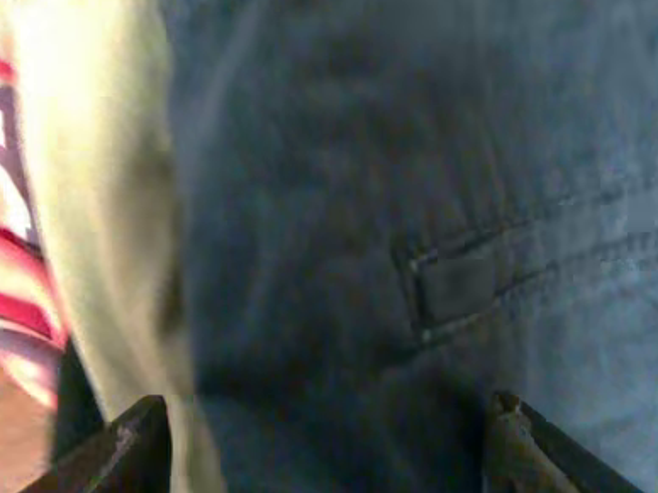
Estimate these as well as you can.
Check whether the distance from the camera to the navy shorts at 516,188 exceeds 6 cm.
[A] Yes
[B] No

[A]

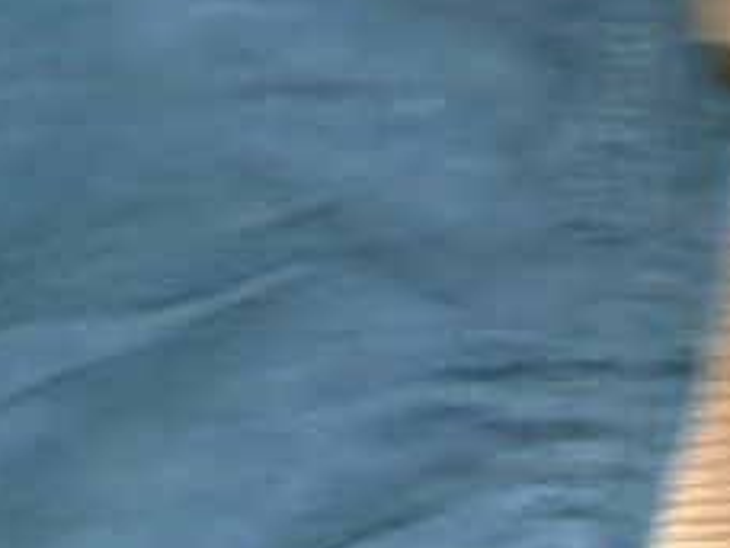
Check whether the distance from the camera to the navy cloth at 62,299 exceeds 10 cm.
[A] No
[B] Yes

[B]

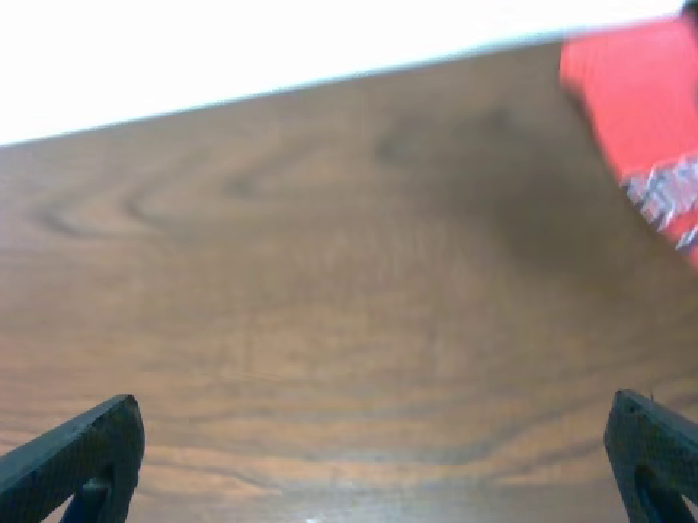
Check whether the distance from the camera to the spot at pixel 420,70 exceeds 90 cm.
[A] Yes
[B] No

[B]

